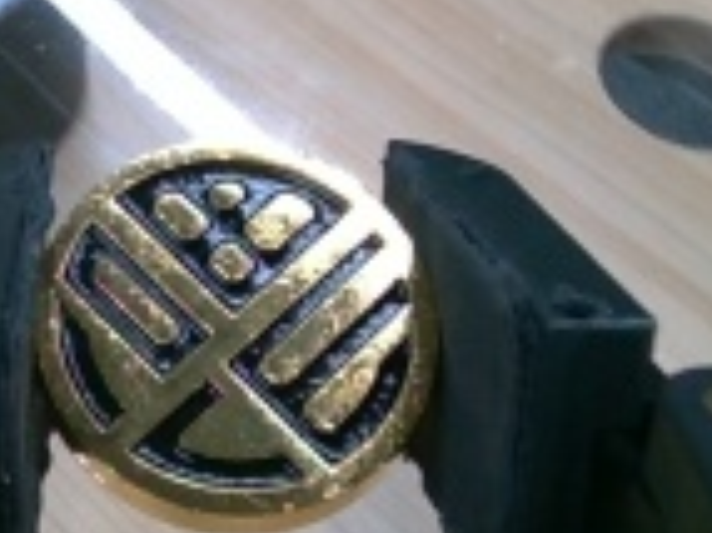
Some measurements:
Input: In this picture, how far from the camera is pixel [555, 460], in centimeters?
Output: About 7.5 cm.
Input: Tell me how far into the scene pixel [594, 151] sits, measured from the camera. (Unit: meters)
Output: Somewhere near 0.312 m.
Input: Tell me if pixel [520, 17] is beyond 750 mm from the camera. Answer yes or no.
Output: No
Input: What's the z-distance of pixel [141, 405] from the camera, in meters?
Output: Maybe 0.070 m.
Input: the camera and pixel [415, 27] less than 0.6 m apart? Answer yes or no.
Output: Yes
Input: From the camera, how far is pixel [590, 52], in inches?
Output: Pixel [590, 52] sits about 13.0 in away.
